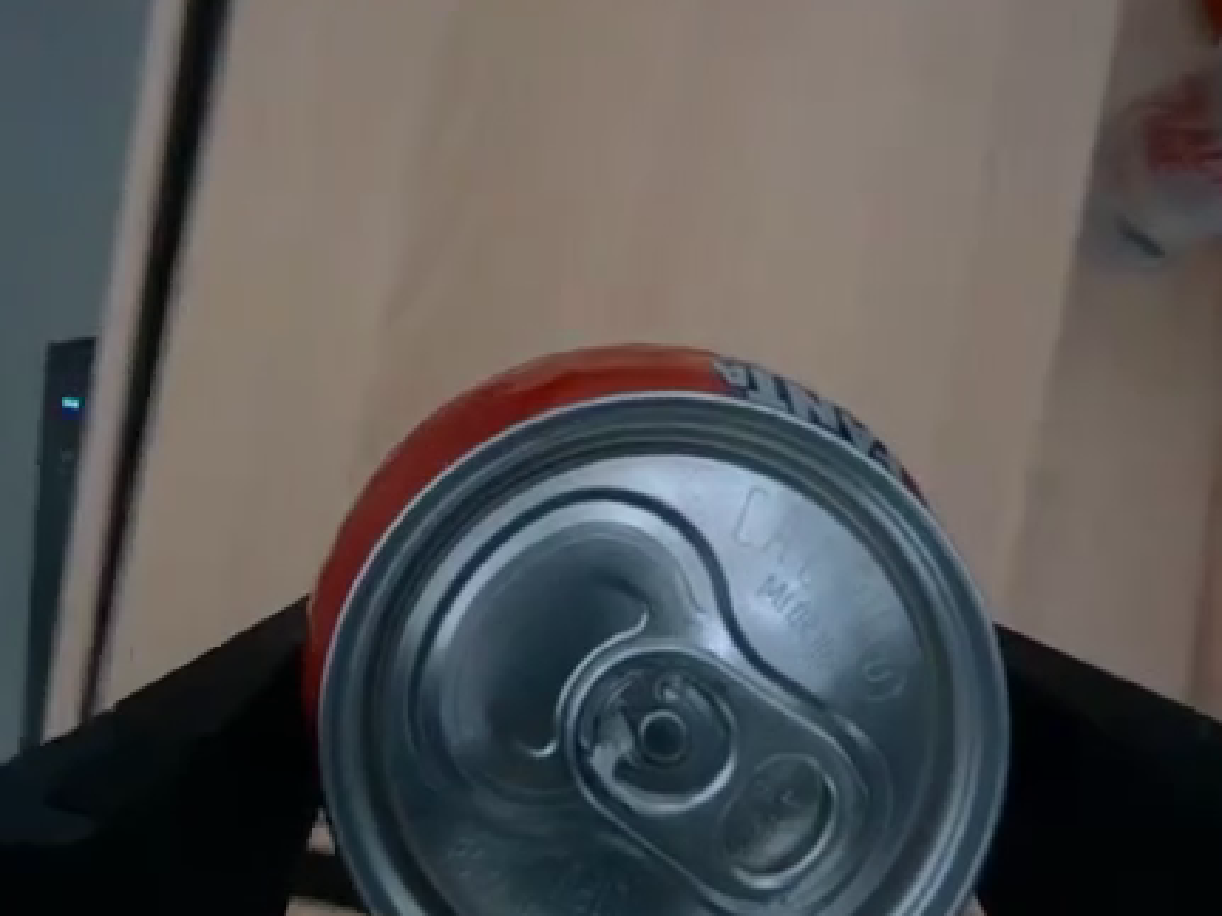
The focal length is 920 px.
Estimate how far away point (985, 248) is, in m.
0.20
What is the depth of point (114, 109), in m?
1.15
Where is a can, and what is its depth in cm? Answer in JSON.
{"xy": [656, 684], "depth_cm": 7.7}
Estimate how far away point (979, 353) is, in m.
0.20
